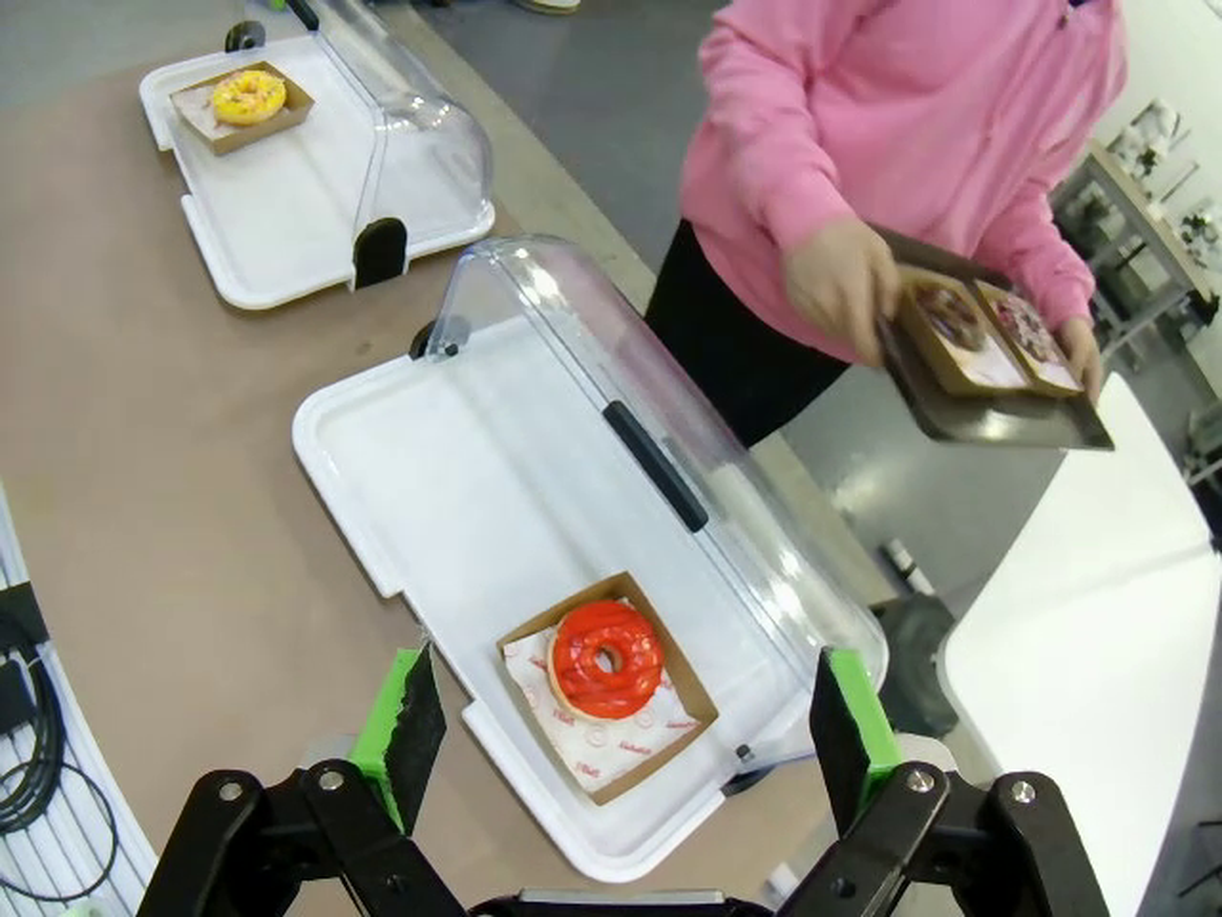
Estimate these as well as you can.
If the image were rotated 180 degrees, which side of the yellow donut at pixel column 249, row 96 would the red-glazed donut at pixel column 613, row 631 be on, right or left? Answer: left
Sorting the red-glazed donut at pixel column 613, row 631 and the yellow donut at pixel column 249, row 96 by pixel x in descending order, which comes first, the red-glazed donut at pixel column 613, row 631 or the yellow donut at pixel column 249, row 96? Answer: the red-glazed donut
